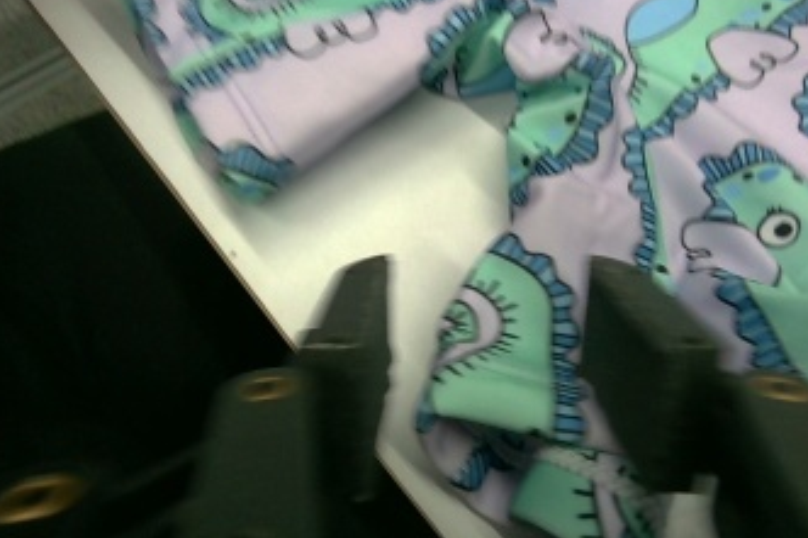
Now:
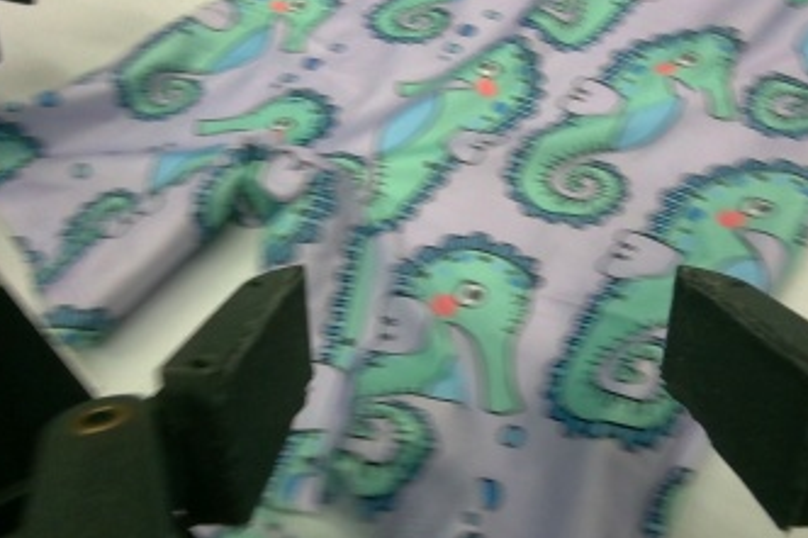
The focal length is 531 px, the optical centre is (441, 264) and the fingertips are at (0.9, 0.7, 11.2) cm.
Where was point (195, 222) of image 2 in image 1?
[420, 74]
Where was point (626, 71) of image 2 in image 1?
out of view
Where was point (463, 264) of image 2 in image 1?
[771, 190]
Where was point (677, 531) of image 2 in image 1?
out of view
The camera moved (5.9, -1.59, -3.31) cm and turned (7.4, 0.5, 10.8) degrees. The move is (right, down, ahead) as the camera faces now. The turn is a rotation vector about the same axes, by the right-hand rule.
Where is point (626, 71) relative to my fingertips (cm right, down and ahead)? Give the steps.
Match in image 1: out of view, so can't triangulate
Depth ≈ 21.9 cm
Right of the camera = (x - centre x) · depth / focal length = (626 - 441) · 21.9 / 531 = 7.6 cm
Down from the camera = (y - centre y) · depth / focal length = (71 - 264) · 21.9 / 531 = -8.0 cm
From the fingertips = (right, down, depth) - fingertips = (7.6, -8.0, 21.9) - (0.9, 0.7, 11.2) = (6.7, -8.7, 10.7) cm
Between the fingers? no
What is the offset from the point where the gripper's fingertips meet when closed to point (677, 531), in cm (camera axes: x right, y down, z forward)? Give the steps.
Match in image 1: out of view, so can't triangulate
Depth ≈ 12.8 cm
Right of the camera = (x - centre x) · depth / focal length = (677 - 441) · 12.8 / 531 = 5.7 cm
Down from the camera = (y - centre y) · depth / focal length = (531 - 264) · 12.8 / 531 = 6.4 cm
From the fingertips = (right, down, depth) - fingertips = (5.7, 6.4, 12.8) - (0.9, 0.7, 11.2) = (4.8, 5.7, 1.6) cm
Between the fingers? no
